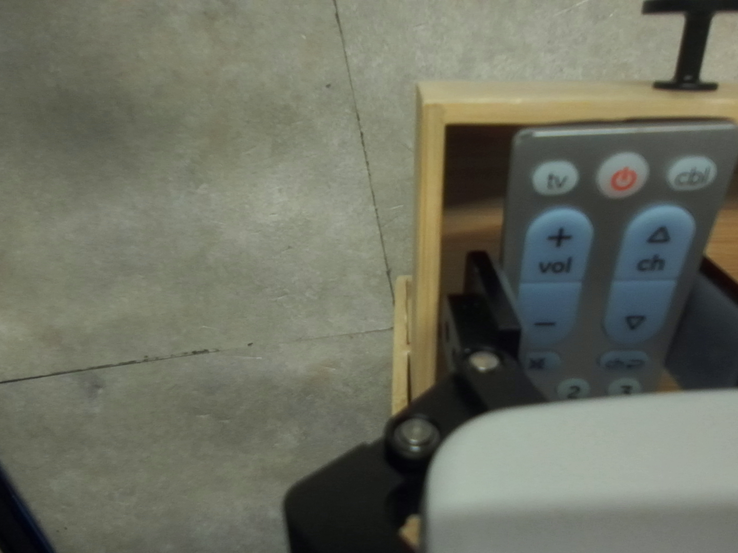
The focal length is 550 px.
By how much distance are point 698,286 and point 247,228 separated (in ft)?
0.796

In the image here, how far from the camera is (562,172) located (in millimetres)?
120

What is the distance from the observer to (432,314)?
0.531 feet

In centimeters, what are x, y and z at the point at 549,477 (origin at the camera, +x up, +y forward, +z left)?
(-2.6, 7.1, -2.3)

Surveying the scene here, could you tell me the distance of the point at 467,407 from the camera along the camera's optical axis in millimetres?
106

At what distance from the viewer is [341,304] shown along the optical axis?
1.108ft

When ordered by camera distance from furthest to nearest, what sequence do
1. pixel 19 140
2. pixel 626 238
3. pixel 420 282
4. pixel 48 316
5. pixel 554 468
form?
1. pixel 48 316
2. pixel 19 140
3. pixel 420 282
4. pixel 626 238
5. pixel 554 468

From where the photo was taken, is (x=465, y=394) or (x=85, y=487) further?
(x=85, y=487)

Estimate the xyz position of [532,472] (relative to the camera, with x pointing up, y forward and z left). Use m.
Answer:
(-0.026, 0.072, -0.022)

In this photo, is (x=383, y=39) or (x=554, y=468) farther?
(x=383, y=39)

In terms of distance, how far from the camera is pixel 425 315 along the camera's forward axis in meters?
0.162

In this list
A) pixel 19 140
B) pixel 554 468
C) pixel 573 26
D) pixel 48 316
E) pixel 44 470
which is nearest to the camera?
pixel 554 468

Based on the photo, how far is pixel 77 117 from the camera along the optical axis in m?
0.297

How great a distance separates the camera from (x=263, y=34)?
0.272 metres

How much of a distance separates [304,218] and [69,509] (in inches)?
12.58

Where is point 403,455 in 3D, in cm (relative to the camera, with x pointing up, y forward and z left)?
(-3.2, 10.0, -0.6)

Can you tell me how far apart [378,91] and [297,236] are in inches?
3.67

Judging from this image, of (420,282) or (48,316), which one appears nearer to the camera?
(420,282)

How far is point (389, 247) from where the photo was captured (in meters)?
0.319

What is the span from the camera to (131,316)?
352 millimetres

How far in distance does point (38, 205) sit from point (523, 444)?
33.0cm

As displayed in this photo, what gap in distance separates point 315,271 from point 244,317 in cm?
5.7

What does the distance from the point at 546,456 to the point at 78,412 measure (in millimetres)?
397
